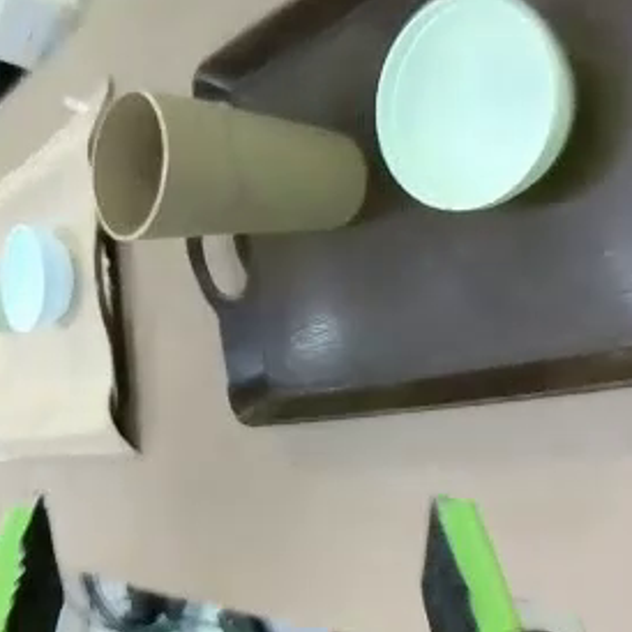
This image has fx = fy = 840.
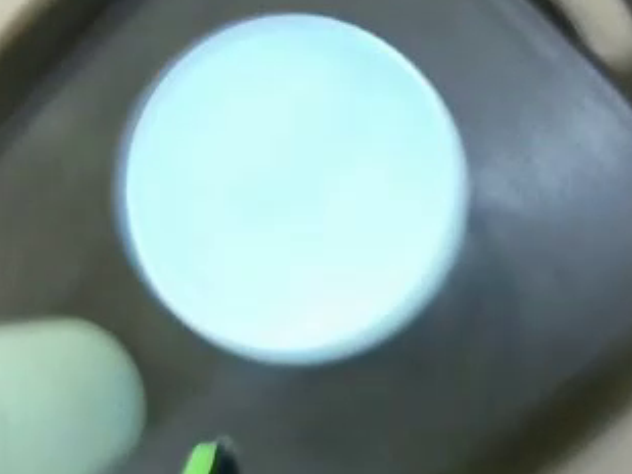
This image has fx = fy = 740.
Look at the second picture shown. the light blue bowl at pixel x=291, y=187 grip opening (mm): 118
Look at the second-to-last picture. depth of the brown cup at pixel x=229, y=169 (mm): 462
